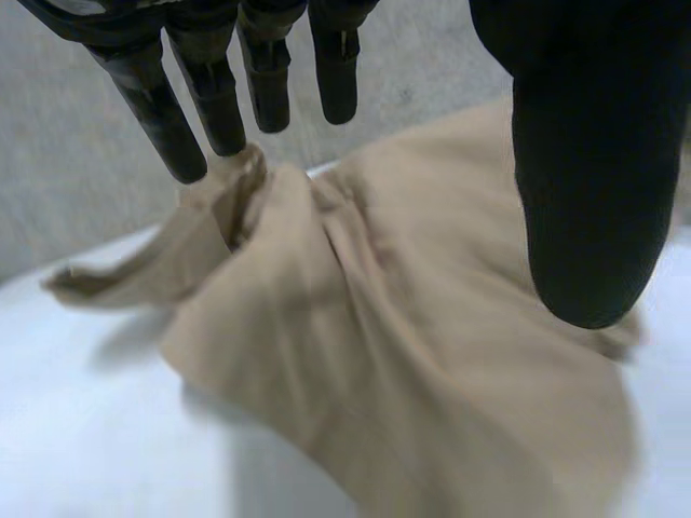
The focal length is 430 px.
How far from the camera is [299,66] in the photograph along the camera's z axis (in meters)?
0.71

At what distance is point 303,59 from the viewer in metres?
0.71

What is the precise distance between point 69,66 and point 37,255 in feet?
1.00

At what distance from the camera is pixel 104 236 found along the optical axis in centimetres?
71.3

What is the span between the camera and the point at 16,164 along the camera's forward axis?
2.093 ft

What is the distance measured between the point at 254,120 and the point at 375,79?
0.755 feet

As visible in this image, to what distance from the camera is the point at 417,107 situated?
0.80m

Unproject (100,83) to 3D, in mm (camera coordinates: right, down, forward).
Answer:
(-370, -270, 633)

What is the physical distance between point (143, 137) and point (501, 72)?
2.223 feet

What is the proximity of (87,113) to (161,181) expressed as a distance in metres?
0.14

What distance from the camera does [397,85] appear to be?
2.548ft

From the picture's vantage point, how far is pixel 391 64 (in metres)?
0.76

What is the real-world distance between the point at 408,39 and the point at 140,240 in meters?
0.58

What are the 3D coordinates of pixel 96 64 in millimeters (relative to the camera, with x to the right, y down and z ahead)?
(-371, -295, 623)

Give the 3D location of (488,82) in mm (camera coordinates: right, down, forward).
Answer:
(280, -355, 830)

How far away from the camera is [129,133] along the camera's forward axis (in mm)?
670

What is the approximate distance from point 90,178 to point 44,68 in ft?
0.53

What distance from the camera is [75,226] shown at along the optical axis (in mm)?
693
